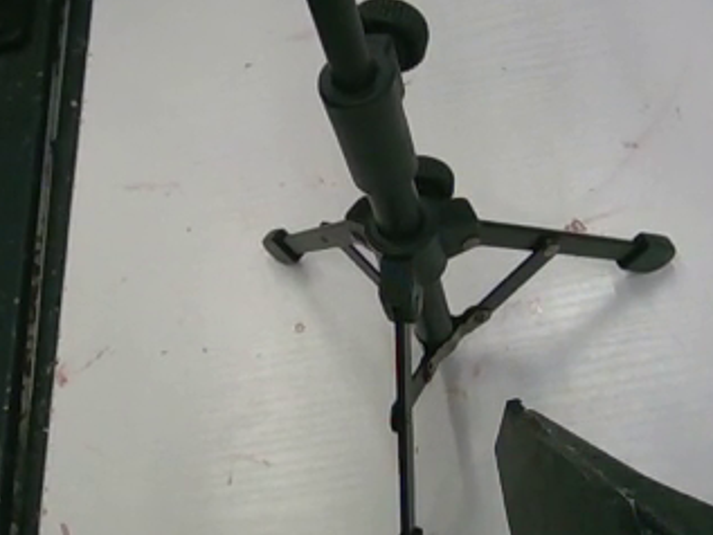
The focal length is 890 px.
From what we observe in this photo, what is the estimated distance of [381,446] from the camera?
1.122 feet

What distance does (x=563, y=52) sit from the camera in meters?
0.417

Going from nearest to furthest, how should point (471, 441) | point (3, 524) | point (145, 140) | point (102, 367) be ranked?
point (471, 441) < point (3, 524) < point (102, 367) < point (145, 140)

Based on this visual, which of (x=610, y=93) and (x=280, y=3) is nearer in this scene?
(x=610, y=93)

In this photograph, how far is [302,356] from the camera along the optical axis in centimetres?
36.9

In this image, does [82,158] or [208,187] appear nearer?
[208,187]

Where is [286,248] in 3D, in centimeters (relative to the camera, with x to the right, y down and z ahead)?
(-3.0, -0.8, 37.9)

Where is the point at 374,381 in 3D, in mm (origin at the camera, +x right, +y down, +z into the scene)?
(7, 46, 356)

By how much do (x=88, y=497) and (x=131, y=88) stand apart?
0.736 feet

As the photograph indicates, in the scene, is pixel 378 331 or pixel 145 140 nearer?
pixel 378 331

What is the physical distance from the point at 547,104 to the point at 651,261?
0.096 metres

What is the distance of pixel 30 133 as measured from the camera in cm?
47.5

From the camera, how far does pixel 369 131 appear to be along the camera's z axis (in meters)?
0.222

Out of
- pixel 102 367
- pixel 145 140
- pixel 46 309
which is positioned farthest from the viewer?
pixel 145 140

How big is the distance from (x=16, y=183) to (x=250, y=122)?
132 mm

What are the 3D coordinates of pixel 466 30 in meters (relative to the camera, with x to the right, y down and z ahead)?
(0.052, -0.113, 0.437)

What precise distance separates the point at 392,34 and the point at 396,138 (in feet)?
0.084

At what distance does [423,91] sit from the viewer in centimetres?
42.5

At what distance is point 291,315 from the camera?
380 millimetres

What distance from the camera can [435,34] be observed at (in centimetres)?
44.0

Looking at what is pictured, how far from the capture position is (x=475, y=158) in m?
0.399

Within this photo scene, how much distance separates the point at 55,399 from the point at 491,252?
0.663 ft

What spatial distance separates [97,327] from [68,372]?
0.025m
